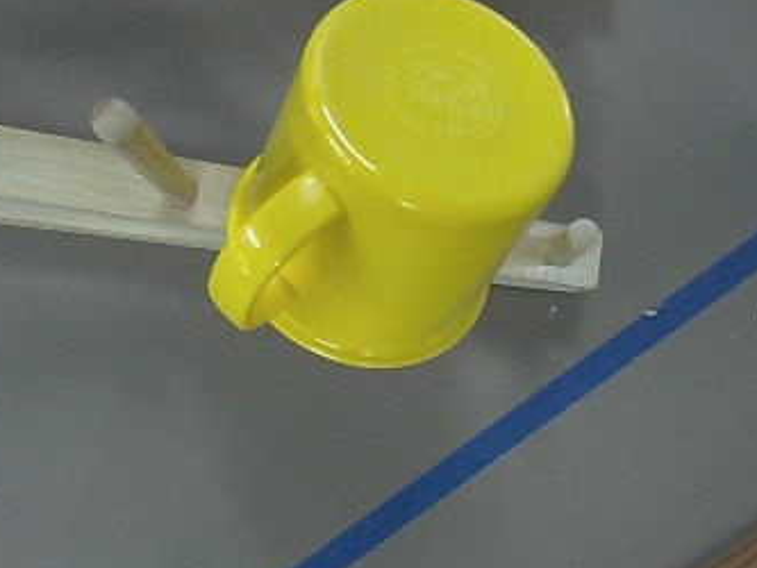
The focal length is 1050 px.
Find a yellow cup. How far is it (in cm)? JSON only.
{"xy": [419, 146], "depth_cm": 22.9}
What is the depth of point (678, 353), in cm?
33.9
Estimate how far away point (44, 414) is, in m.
0.337
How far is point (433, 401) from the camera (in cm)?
33.8
